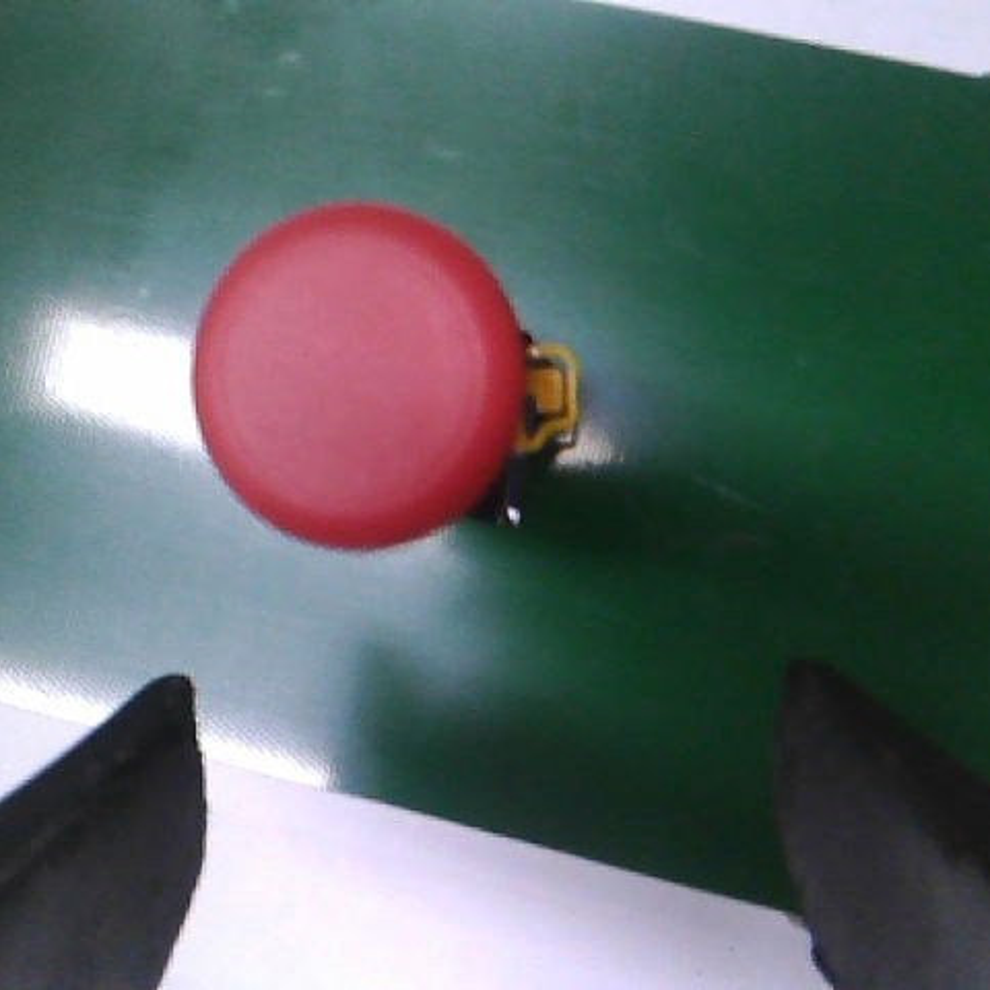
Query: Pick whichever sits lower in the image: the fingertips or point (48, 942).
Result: Point (48, 942)
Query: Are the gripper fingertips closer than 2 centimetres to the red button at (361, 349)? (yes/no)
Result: No
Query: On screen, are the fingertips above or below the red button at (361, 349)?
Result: Below
